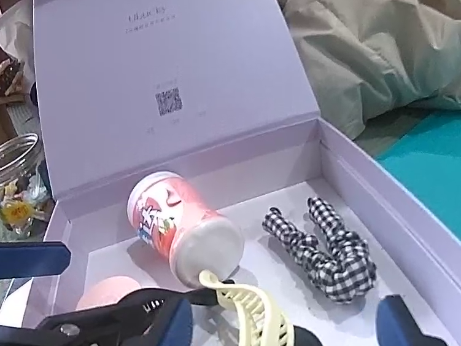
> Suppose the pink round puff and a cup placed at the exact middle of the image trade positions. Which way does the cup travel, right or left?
left
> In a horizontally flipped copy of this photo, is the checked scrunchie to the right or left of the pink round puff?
left
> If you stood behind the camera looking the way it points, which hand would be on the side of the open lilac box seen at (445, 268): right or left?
right
